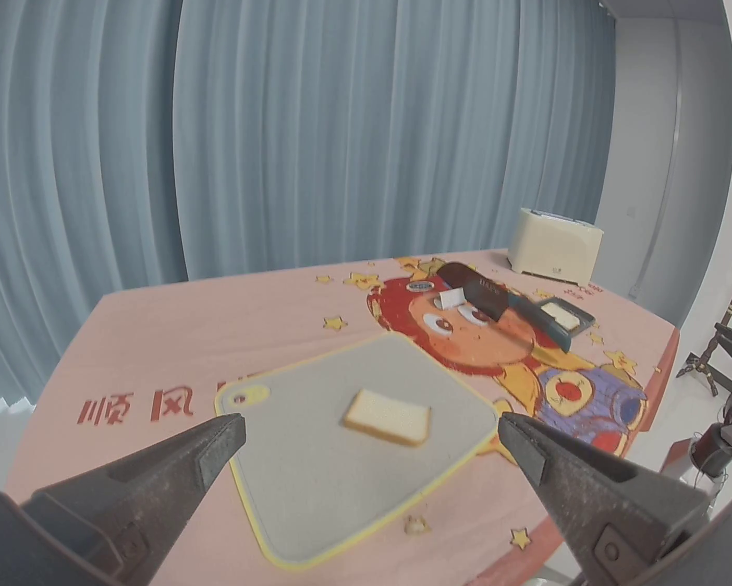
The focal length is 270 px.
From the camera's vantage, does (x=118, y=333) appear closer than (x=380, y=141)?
Yes

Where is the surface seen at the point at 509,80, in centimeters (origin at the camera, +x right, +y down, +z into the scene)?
(77.8, -114.1, 112.7)

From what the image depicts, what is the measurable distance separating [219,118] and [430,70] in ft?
2.89

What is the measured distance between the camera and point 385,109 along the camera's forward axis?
96.1 cm

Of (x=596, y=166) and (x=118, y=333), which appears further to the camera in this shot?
(x=596, y=166)

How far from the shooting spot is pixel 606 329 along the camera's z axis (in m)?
0.44

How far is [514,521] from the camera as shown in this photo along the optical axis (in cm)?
16.4

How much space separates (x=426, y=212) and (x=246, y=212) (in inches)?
32.33

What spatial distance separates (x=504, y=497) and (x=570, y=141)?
2243 millimetres

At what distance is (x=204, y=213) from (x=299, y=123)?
46.7cm

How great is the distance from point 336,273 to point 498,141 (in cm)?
131.2

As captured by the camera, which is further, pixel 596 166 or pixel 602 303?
pixel 596 166

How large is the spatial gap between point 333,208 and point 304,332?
0.79 m

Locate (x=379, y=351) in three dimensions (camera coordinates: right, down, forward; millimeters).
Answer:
(18, 77, 356)

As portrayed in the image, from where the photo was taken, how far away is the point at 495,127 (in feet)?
4.02

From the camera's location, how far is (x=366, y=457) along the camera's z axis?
0.719 feet

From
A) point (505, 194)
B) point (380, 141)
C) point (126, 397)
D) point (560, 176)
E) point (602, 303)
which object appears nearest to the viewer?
point (126, 397)

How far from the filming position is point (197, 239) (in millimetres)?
870

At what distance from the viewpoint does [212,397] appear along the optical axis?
0.26 meters

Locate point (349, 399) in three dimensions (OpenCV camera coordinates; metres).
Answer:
(-0.017, 0.113, 0.278)

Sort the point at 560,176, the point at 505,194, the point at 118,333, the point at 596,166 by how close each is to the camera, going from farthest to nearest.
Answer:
the point at 596,166 → the point at 560,176 → the point at 505,194 → the point at 118,333

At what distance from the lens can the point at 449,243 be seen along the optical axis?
1443mm

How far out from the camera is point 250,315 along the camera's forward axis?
409 mm
